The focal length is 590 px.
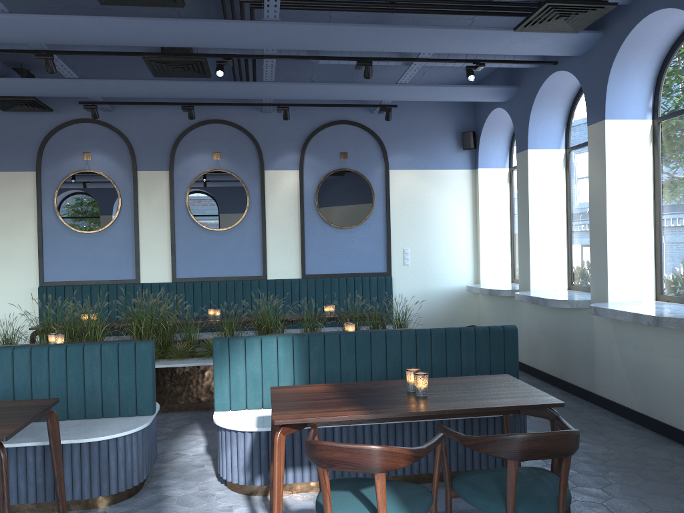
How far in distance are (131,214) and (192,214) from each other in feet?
2.68

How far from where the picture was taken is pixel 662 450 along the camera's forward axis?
4.38 meters

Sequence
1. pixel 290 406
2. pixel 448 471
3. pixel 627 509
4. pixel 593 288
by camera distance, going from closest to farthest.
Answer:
1. pixel 448 471
2. pixel 290 406
3. pixel 627 509
4. pixel 593 288

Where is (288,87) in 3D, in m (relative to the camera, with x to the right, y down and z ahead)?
(-0.62, -1.95, 6.85)

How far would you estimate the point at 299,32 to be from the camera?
5.10 m

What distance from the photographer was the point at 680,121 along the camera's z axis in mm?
5165

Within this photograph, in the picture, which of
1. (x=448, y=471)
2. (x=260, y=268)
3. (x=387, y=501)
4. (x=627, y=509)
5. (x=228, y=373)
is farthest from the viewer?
(x=260, y=268)

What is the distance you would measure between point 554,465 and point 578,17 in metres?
3.80

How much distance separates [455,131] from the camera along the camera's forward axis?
867 centimetres

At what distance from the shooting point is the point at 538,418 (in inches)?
207

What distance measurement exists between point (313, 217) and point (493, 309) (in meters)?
2.82

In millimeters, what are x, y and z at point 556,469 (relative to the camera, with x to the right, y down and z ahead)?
(1024, 1018, 2833)

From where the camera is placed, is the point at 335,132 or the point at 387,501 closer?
the point at 387,501

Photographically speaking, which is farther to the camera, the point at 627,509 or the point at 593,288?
the point at 593,288

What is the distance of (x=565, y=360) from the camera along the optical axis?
20.5 ft

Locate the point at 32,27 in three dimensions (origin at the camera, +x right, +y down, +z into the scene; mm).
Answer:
(-2521, -1868, 4823)

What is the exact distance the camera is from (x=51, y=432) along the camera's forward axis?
323cm

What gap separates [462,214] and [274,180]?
2.79 metres

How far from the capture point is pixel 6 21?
15.6ft

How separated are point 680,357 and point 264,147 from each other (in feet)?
18.8

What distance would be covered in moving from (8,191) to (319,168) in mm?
4161

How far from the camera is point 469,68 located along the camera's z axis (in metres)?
6.17

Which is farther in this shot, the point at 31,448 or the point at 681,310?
the point at 681,310
